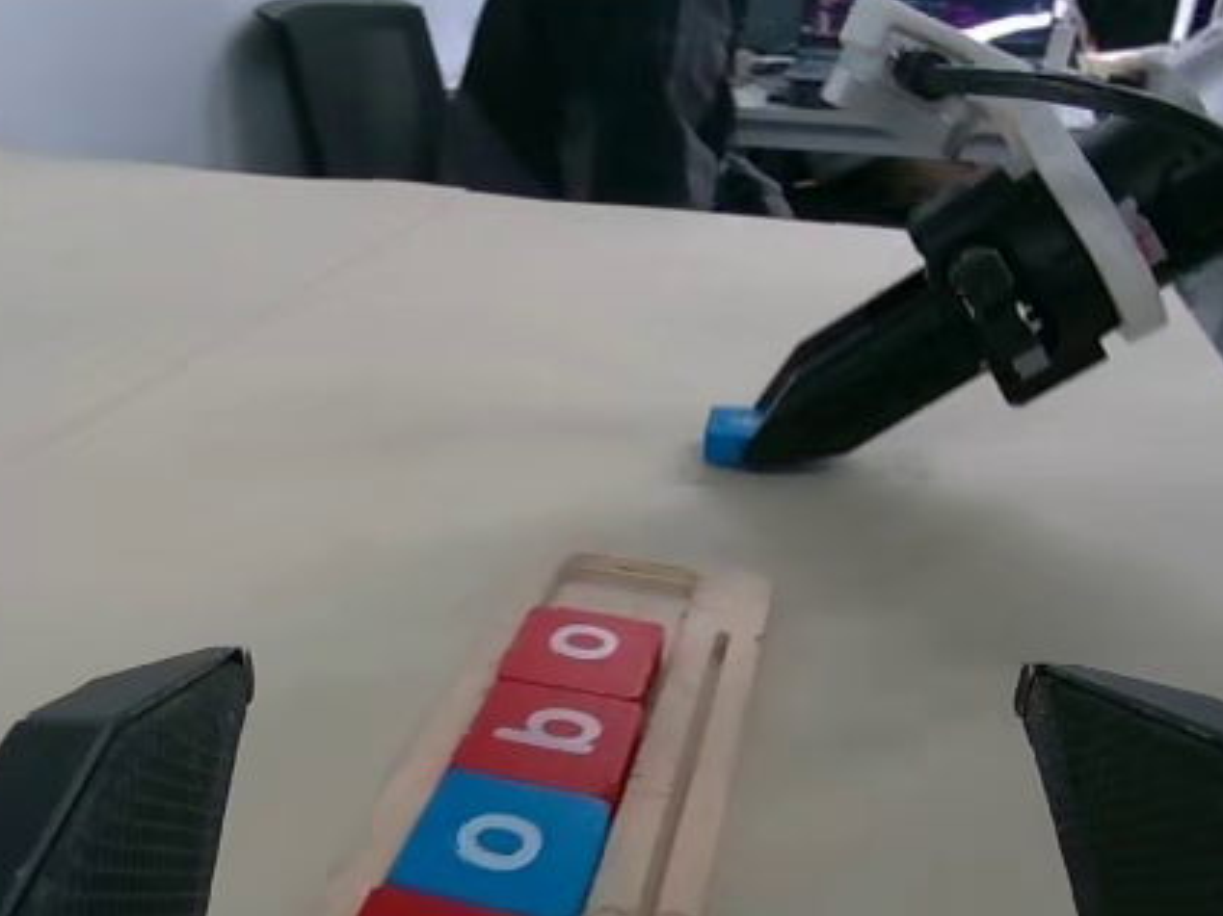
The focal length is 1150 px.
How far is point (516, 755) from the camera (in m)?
0.201
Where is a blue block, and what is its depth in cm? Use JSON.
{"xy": [510, 848], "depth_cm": 18.0}
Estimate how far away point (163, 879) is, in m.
0.079
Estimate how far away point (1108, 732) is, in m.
0.088
